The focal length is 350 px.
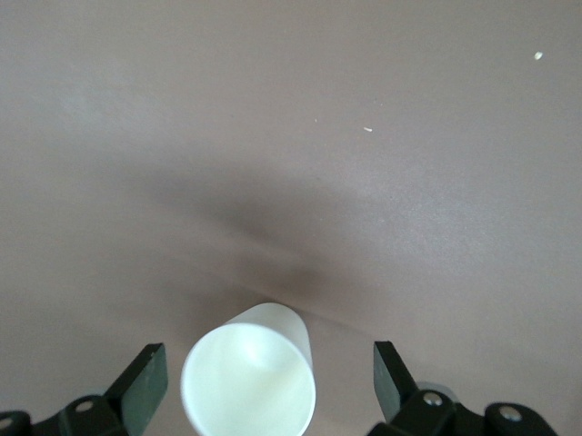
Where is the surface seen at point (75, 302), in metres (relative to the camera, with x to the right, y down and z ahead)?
(-0.183, 0.069, 0.293)

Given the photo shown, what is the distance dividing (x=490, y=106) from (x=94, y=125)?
0.305 m

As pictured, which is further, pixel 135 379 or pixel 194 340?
pixel 194 340

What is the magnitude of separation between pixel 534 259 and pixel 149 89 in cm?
31.5

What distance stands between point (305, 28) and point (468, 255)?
0.206 metres

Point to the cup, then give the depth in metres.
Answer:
[249,385], 0.255 metres

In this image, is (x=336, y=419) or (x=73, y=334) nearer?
(x=336, y=419)

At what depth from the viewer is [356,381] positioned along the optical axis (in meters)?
0.266

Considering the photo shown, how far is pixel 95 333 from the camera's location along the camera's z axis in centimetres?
29.1

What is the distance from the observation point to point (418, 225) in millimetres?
256

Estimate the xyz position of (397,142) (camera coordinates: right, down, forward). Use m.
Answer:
(0.076, -0.056, 0.256)

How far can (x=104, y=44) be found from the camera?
0.922 ft

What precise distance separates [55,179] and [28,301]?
0.108 m

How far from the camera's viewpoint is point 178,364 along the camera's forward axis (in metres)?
0.283

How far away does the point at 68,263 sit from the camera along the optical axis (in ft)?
0.959

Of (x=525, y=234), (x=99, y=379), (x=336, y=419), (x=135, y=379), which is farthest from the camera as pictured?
(x=99, y=379)

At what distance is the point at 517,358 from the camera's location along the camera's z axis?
251 mm

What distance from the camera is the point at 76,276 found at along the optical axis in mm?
292
